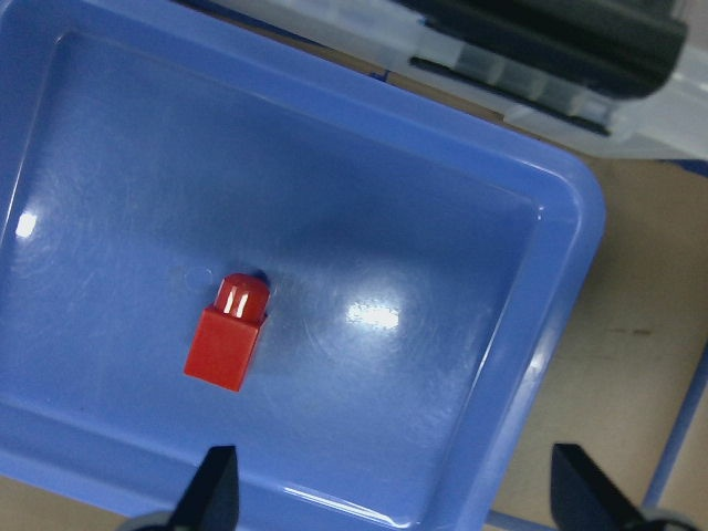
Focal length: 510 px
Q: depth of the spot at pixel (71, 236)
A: 29 centimeters
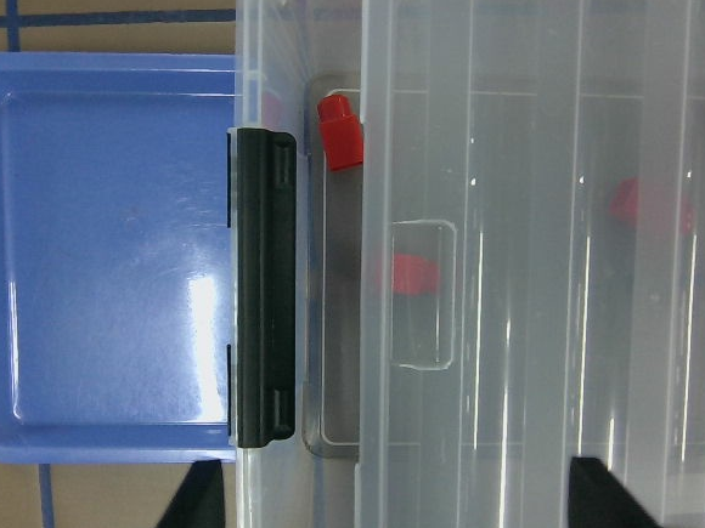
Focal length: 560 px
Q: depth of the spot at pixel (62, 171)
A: 47 centimeters
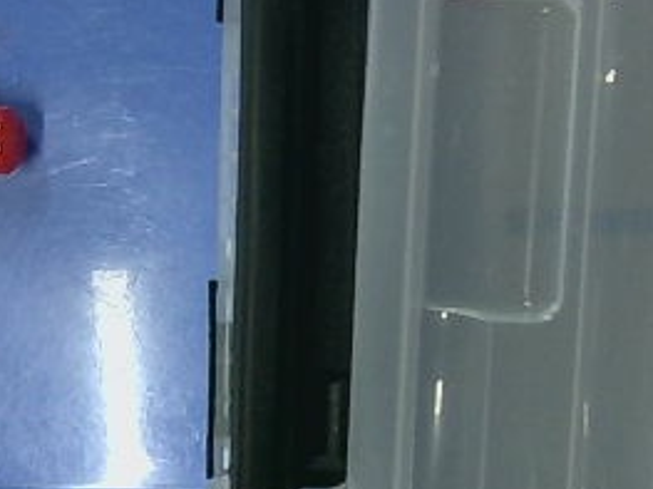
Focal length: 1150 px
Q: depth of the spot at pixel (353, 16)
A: 29 centimeters
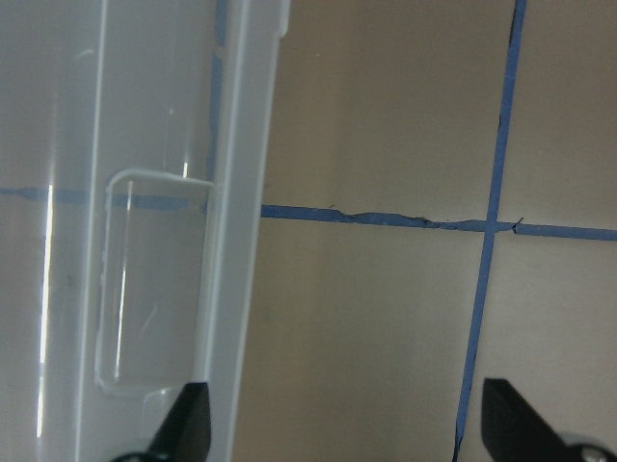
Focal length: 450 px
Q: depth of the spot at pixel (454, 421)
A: 41 centimeters
